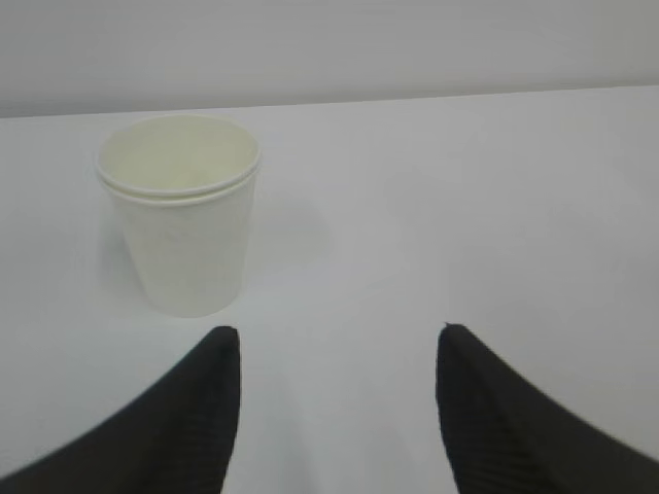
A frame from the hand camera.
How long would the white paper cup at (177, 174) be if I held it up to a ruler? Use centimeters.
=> 9.8 centimeters
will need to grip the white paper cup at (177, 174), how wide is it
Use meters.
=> 0.058 meters
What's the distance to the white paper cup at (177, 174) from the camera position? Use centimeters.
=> 25.7 centimeters
